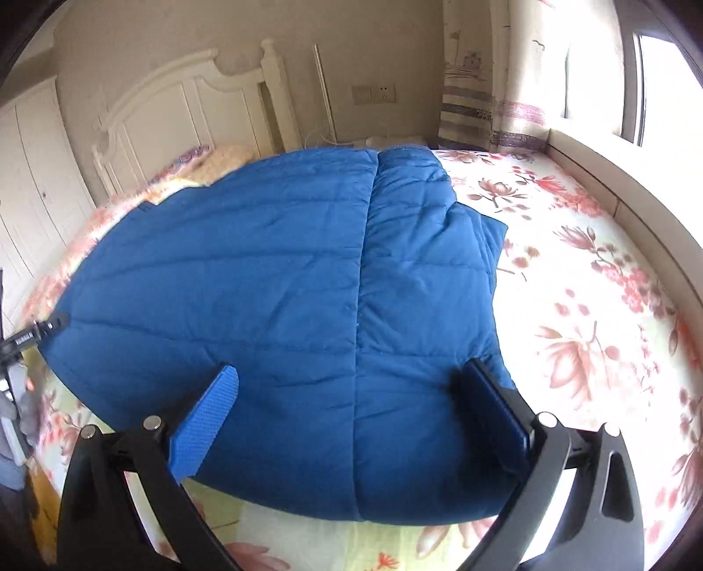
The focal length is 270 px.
farther object (the spot at pixel 420,491 | the wall socket seen at 374,93) = the wall socket seen at 374,93
closer to viewer the spot at pixel 403,141 vs the spot at pixel 447,375 = the spot at pixel 447,375
the spot at pixel 384,411 distance from viewpoint = 9.7 centimetres
the spot at pixel 285,91-the spot at pixel 456,373 closer to camera = the spot at pixel 456,373
the spot at pixel 549,337 camera depth = 14.5 centimetres
